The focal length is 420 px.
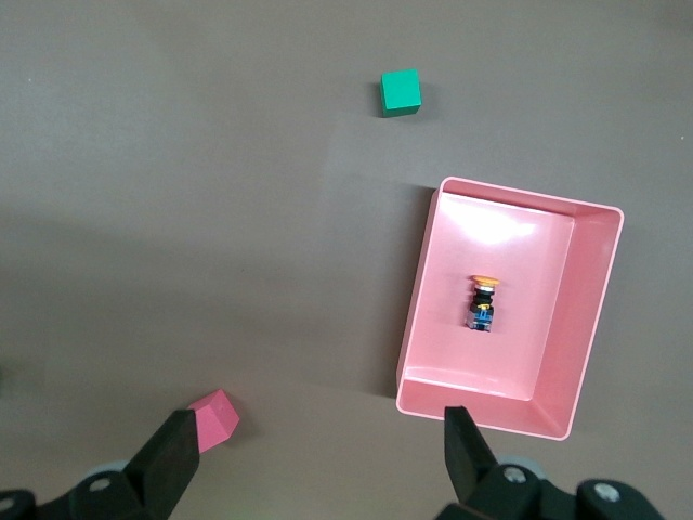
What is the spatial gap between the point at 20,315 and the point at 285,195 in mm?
468

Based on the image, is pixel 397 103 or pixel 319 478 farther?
pixel 319 478

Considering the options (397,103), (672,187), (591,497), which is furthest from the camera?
(672,187)

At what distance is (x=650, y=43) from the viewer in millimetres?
601

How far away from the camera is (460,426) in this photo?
5.15 inches

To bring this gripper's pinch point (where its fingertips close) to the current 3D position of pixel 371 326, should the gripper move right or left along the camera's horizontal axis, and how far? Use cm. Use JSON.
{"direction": "right", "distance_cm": 4.6}

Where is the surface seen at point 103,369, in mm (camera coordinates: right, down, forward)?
(-397, 175, 671)

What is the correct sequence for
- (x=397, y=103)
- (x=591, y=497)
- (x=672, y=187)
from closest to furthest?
(x=591, y=497) → (x=397, y=103) → (x=672, y=187)

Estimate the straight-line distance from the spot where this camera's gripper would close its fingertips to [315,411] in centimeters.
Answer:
54.2

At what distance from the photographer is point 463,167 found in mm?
629

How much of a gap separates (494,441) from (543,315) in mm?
218

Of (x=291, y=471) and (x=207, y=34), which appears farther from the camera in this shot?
(x=291, y=471)

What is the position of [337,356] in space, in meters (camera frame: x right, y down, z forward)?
(-0.019, 0.151, 0.663)

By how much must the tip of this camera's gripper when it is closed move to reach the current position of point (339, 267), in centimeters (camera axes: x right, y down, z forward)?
(-0.4, -5.2, 48.4)

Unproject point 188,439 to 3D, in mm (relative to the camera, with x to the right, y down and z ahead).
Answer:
(-55, 60, 142)

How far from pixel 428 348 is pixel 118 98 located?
1.994 feet

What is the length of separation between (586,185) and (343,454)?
56.6 centimetres

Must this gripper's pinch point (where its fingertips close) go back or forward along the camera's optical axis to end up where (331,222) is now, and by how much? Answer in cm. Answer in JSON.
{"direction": "forward", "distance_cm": 47.7}

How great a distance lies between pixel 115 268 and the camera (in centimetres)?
65.2

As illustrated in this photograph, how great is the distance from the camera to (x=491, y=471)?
109 mm

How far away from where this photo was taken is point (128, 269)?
2.140 feet

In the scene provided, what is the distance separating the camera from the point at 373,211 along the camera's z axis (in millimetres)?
639

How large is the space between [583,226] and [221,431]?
613 mm

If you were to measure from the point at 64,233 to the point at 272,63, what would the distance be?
0.414m

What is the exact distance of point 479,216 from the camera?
0.636 m

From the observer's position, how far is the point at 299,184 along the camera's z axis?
0.635 meters
